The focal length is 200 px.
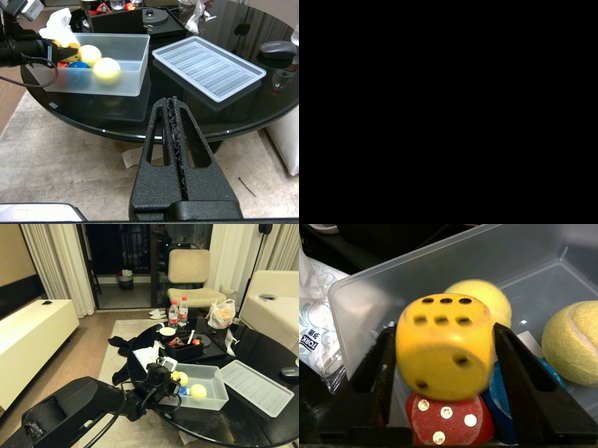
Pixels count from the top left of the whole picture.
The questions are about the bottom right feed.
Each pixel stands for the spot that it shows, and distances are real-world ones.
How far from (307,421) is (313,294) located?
117 millimetres

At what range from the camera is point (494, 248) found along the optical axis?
0.189 m

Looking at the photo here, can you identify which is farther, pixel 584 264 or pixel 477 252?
pixel 584 264

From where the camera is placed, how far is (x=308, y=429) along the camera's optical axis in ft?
0.551

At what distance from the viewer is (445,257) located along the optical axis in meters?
0.168

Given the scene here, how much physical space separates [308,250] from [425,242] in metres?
0.159

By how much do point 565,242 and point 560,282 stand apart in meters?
0.038

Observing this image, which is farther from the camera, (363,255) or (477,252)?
(363,255)

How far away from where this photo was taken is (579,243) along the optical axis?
201mm

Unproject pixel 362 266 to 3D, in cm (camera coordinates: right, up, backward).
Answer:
(-10.5, 8.4, -23.8)

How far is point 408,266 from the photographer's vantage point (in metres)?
0.158

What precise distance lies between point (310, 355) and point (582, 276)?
271 mm

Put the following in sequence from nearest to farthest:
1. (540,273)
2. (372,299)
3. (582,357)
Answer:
(582,357) < (372,299) < (540,273)

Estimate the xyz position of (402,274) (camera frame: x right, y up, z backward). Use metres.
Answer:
(-0.037, 0.049, -0.161)

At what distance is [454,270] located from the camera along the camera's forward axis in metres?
0.183

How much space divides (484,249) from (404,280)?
77mm

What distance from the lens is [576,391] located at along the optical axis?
18.0cm

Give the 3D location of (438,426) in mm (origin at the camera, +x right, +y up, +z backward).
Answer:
(-6, -54, -121)

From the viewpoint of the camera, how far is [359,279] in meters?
0.149

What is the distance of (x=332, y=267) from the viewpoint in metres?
0.225

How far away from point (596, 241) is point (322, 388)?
0.282 meters

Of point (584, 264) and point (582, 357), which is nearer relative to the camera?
point (582, 357)

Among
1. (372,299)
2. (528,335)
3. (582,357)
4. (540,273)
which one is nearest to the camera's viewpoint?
(582,357)
